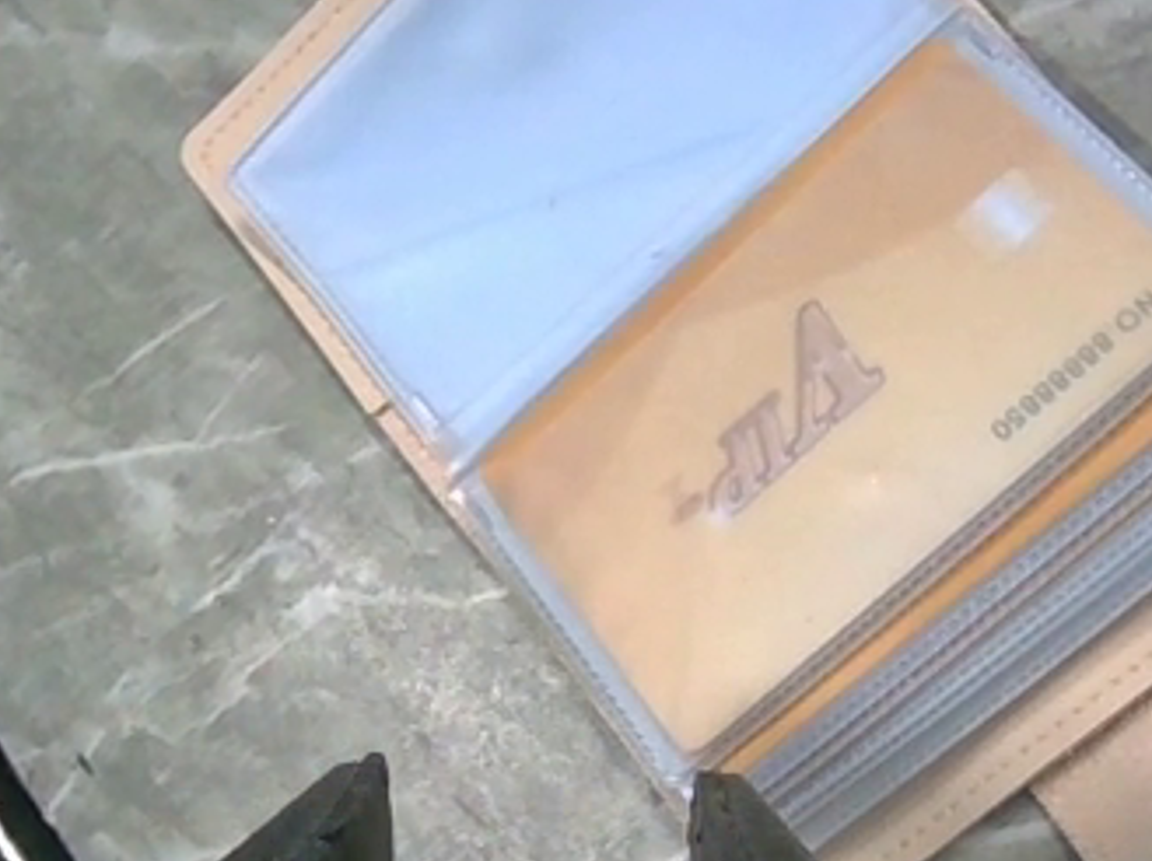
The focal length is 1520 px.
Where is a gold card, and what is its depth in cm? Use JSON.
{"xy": [940, 302], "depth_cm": 19.3}
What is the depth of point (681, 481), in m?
0.20
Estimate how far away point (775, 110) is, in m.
0.21
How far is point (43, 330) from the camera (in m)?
0.26
